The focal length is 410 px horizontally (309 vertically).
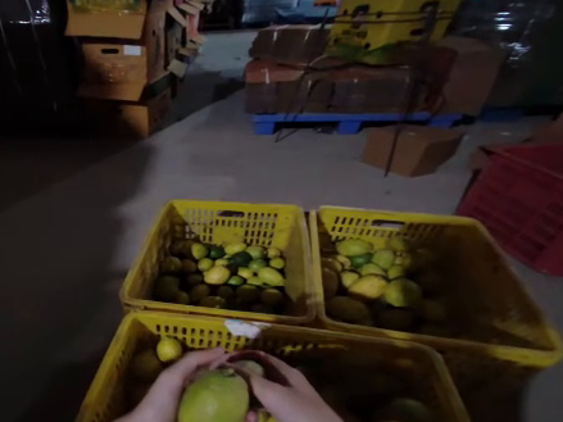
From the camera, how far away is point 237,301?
100.1 cm

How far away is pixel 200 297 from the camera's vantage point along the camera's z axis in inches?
38.82

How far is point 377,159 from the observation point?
2.16 m

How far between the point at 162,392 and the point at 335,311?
74.5cm

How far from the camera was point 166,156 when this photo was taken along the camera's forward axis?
6.386 ft

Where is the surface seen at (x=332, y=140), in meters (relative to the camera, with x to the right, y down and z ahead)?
(0.216, -0.460, 2.329)

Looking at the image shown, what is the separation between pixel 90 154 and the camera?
1861 millimetres

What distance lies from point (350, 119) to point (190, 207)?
5.061ft

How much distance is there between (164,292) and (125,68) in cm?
160.4

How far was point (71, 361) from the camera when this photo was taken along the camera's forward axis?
815 millimetres

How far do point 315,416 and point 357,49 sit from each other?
2.64 metres

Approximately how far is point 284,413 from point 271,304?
27.24 inches

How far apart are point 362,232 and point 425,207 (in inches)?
30.22

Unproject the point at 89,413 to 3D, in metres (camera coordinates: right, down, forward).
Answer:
(-0.251, 0.368, 0.471)

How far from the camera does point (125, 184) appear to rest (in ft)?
5.40

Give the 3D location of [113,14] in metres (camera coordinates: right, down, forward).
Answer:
(-0.728, -1.131, 1.762)

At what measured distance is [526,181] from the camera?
152.4 cm

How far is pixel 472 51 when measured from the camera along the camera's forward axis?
2338 millimetres
